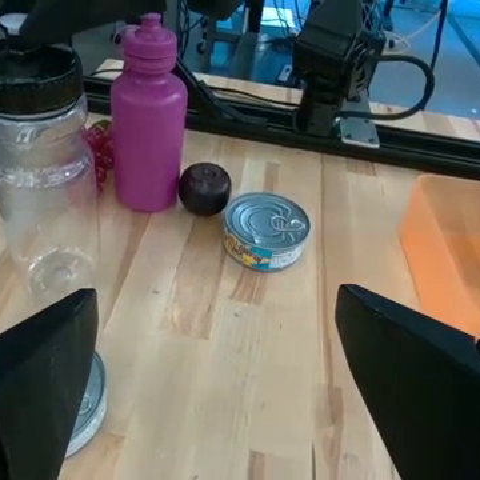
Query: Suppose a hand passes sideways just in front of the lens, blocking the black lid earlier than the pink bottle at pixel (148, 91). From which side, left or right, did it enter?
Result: Left
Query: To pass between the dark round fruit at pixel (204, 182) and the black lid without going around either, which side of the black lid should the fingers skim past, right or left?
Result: Right
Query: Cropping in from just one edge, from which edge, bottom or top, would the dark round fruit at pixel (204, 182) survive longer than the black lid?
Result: Top
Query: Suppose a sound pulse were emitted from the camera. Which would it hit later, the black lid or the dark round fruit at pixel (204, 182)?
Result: The dark round fruit
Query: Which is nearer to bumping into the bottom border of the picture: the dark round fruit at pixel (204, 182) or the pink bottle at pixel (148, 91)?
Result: The dark round fruit
